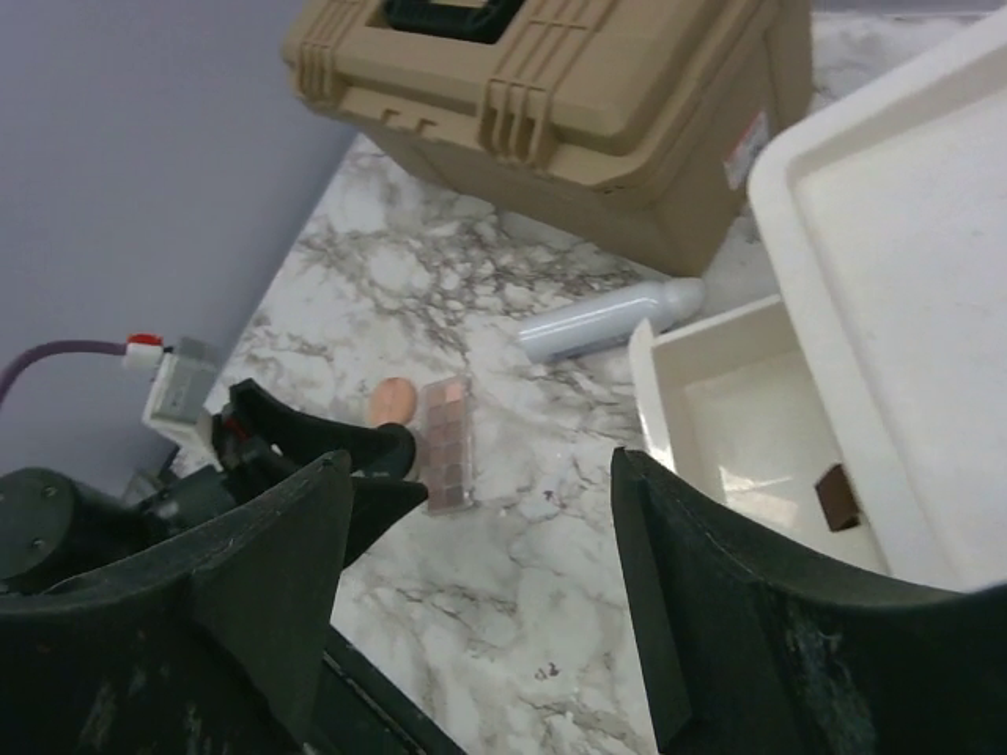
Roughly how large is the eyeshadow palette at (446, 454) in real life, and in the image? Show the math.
True span ≈ 13.0 cm
Opposite edges: (446, 381), (446, 511)
Span in the image = 511 − 381 = 130 px
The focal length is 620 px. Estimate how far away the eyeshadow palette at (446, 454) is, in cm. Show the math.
Distance from the camera = focal length × true span ÷ span in the image = 620 × 13.0 ÷ 130 = 62.0 cm
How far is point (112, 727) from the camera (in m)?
0.062
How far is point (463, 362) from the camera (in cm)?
62.1
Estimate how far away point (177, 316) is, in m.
0.803
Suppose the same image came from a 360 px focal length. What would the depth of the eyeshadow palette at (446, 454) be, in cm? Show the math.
Distance from the camera = focal length × true span ÷ span in the image = 360 × 13.0 ÷ 130 = 36.0 cm
